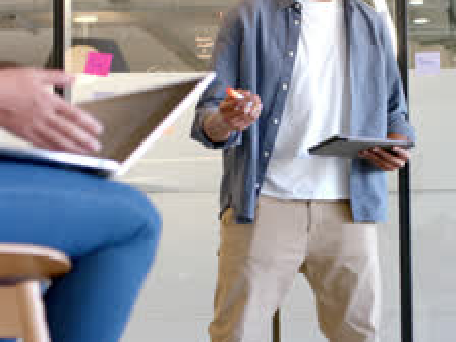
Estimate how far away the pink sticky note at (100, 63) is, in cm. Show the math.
Opposite edges: (84, 62), (112, 62)
Physical size ≈ 9.0 cm
Apparent size = 112 - 84 = 28 px
Focal length ≈ 1130 px
Depth = focal length * physical size / apparent size = 1130 * 9.0 / 28 = 363.2 cm
